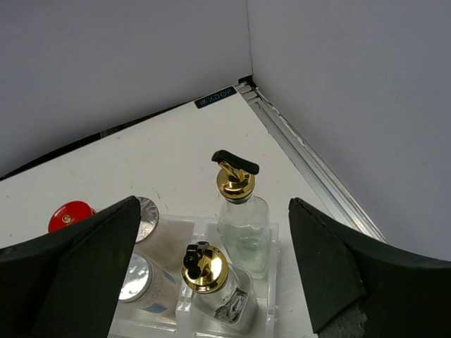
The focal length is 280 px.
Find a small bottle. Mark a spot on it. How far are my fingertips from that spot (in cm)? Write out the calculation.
Where the fingertips would meet: at (213, 203), depth ≈ 14.9 cm
Small bottle: at (243, 220), depth ≈ 28.7 cm
Forward = object depth - fingertip depth = 28.7 - 14.9 = 13.8 cm
Right of the fingertips ≈ 2.5 cm
Down from the fingertips ≈ 3.2 cm
Distance = √(forward² + right² + down²) = √(13.8² + 2.5² + 3.2²) = 14.4 cm
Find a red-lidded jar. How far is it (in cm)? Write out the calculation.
Pixel: (74, 211)
Opposite edges: (49, 221), (88, 205)
Apparent size = √((88 - 49)² + (221 - 205)²) = 42 px
True size ≈ 6.0 cm
Depth = focal length · true size / apparent size = 280 · 6.0 / 42 = 40.0 cm
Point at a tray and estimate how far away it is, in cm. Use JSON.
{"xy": [135, 323], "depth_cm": 40.9}
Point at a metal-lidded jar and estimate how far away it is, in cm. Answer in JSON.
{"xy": [149, 290], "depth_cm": 33.5}
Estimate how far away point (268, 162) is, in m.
0.58
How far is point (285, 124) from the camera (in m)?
0.67
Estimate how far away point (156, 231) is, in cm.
36.6
